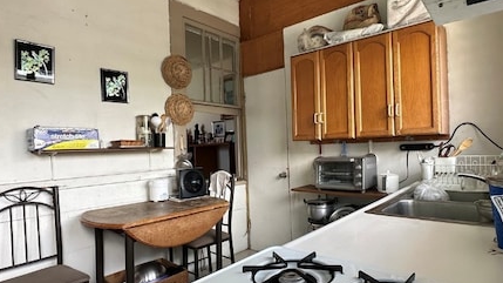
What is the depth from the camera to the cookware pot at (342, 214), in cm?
281.4
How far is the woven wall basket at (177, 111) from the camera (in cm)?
320.0
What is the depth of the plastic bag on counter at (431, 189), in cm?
183.5
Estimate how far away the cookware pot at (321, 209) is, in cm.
296.9
